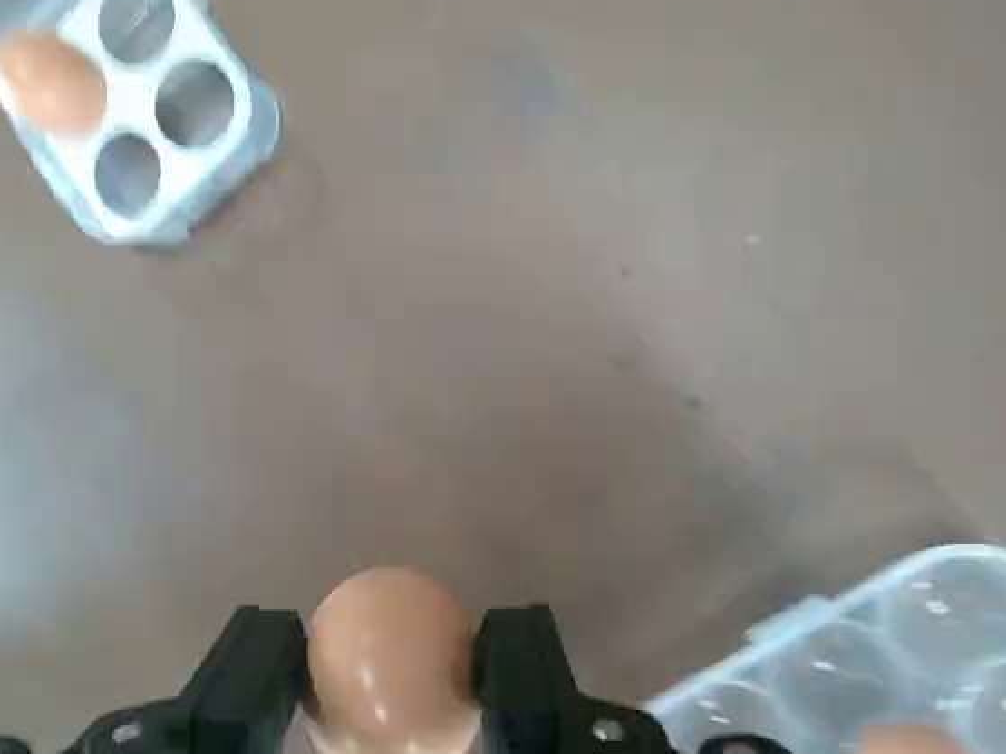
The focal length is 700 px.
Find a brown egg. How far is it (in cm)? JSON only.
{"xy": [390, 709], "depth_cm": 12.1}
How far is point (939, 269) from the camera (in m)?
0.263
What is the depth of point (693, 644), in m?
0.306
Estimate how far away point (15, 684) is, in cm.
41.2
